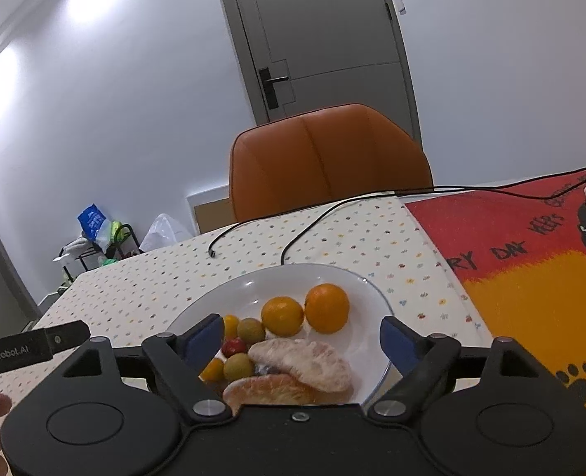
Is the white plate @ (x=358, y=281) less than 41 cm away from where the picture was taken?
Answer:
Yes
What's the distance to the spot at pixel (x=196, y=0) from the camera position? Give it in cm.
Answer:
Around 126.2 cm.
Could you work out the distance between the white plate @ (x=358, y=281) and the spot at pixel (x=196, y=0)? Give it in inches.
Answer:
69.9 in
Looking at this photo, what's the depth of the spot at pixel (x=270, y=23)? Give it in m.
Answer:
That's 1.336 m.
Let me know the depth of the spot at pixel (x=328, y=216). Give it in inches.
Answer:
Estimated at 19.2 in.
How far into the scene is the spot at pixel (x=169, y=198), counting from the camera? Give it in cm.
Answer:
176.5 cm.
